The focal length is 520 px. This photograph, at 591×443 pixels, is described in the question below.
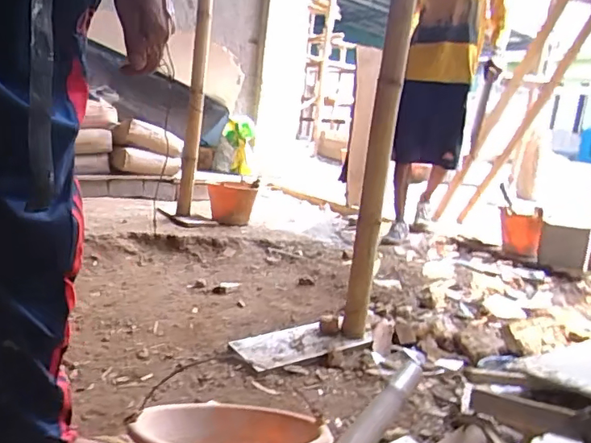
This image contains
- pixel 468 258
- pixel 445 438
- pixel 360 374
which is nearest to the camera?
pixel 445 438

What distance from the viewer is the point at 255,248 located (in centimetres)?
229.1

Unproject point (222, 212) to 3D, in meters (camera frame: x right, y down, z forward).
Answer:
(-0.361, -0.046, 2.568)

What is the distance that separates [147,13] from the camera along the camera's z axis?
571mm

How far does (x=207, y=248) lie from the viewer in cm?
215.4

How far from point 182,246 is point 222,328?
66.5 cm

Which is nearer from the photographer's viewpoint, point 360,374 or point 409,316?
point 360,374

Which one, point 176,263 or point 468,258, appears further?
point 468,258

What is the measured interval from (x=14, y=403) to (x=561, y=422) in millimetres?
792

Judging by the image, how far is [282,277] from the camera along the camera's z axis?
201.7 centimetres

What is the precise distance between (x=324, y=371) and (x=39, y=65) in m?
1.050

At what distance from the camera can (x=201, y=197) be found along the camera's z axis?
2.807 metres

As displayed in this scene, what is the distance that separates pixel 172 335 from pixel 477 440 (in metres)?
0.824

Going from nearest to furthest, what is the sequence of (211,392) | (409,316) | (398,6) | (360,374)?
(211,392)
(360,374)
(398,6)
(409,316)

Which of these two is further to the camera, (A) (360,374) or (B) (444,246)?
(B) (444,246)

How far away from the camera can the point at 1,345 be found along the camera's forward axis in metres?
0.692

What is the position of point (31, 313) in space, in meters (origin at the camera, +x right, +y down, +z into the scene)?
(-0.344, 0.120, 0.671)

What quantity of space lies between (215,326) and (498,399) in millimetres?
882

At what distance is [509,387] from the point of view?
125.0 cm

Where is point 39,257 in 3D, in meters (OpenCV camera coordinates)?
(-0.319, 0.045, 0.642)

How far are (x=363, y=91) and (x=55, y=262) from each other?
172.9cm

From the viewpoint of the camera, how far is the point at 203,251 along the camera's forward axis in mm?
2128

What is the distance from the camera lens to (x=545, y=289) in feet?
7.221
